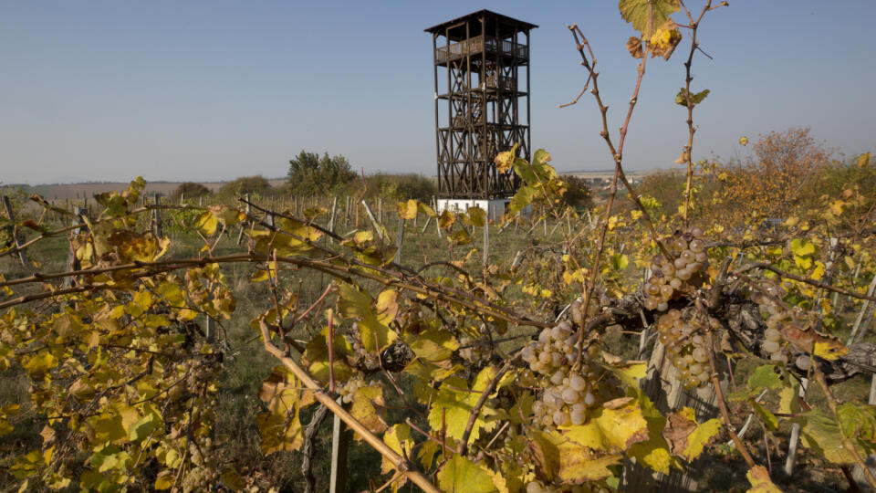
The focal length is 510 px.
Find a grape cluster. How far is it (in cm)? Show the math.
Position in the image: (561, 377)
Opposite edges: (552, 328), (570, 424)
Apparent size = √((570 - 552)² + (424 - 328)²) = 98 px
Real size ≈ 13.3 cm
Distance from the camera = focal length · real size / apparent size = 510 · 13.3 / 98 = 69.2 cm
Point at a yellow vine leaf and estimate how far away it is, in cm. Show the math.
Position in the image: (689, 434)
Opposite edges: (663, 435), (720, 428)
Apparent size = √((720 - 663)² + (435 - 428)²) = 57 px
Real size ≈ 7.8 cm
Distance from the camera = focal length · real size / apparent size = 510 · 7.8 / 57 = 69.8 cm
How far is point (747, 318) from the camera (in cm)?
72.0
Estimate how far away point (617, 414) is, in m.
0.687
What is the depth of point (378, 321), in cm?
70.1
